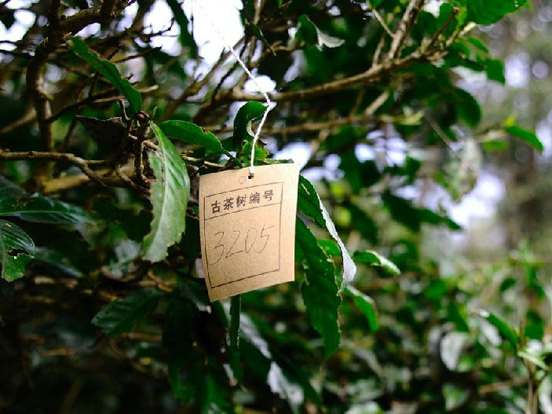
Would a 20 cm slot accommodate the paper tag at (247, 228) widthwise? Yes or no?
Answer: yes
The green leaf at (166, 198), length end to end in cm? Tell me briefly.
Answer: A ruler laid along the green leaf at (166, 198) would read about 8.7 cm.
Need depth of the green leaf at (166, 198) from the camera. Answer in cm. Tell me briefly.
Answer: The z-distance from the camera to the green leaf at (166, 198) is 52.1 cm.
